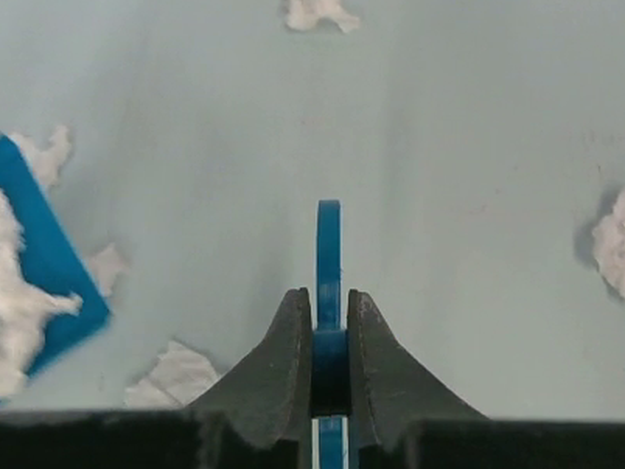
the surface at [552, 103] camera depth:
19 in
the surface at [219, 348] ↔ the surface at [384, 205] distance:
6 in
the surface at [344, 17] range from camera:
22 in
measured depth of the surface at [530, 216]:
18 in
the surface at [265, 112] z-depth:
20 in
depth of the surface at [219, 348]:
17 in
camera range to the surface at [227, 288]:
18 in
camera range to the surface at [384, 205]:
18 in
